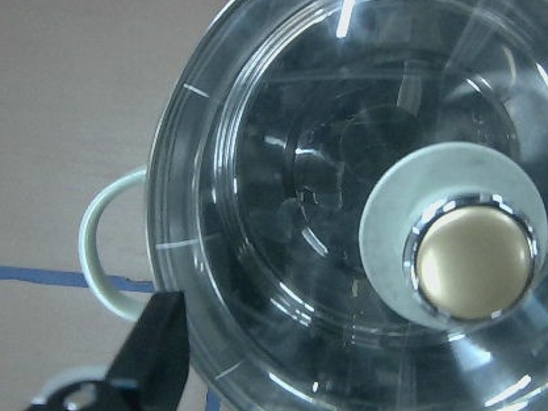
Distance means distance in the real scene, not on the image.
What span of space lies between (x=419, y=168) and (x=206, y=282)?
0.358ft

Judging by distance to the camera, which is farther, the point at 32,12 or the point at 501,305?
the point at 32,12

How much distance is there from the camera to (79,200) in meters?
0.416

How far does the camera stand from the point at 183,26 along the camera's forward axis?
0.382m

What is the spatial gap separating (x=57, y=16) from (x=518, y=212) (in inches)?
12.28

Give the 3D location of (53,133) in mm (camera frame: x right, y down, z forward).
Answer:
(-141, -47, 405)

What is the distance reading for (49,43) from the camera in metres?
0.390

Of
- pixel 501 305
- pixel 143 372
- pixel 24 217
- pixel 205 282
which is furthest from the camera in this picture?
pixel 24 217

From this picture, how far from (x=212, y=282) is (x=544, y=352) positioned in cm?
14.6

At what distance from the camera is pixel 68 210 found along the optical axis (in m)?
0.419

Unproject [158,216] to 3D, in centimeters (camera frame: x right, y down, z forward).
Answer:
(-4.7, 0.4, 25.5)

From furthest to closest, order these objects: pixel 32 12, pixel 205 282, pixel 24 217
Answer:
pixel 24 217 → pixel 32 12 → pixel 205 282

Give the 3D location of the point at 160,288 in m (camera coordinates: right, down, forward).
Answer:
(-0.045, 0.033, 0.252)

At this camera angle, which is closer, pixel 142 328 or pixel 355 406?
pixel 142 328

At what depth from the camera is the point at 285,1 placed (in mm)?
243

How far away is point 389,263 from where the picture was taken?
201 mm

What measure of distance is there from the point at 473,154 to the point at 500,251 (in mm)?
34

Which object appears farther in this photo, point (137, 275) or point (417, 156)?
point (137, 275)

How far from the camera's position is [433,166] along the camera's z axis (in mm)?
197

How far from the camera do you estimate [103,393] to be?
109 millimetres

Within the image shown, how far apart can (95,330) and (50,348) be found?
3.4 centimetres

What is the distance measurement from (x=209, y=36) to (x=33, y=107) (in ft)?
0.668

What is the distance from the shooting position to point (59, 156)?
0.409m
